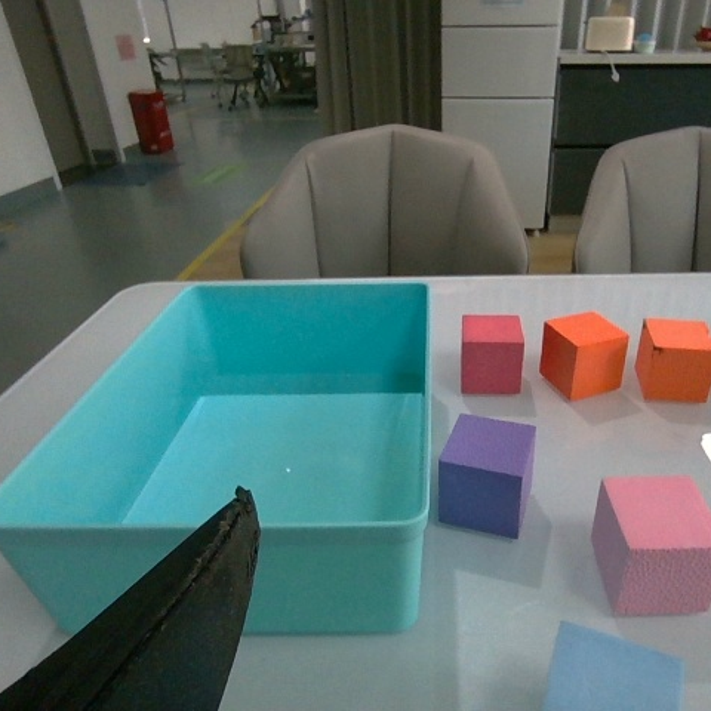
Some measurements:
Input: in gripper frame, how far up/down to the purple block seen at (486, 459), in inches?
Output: It's 7.4 inches down.
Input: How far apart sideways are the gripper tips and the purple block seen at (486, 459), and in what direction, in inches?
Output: I'd say 1.2 inches right.
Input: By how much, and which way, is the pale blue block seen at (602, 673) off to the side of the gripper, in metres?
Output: Best guess: 0.071 metres right.
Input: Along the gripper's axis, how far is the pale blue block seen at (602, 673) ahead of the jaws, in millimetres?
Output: Looks like 86 millimetres.
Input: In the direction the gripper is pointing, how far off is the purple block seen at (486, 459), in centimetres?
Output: Roughly 23.8 centimetres.
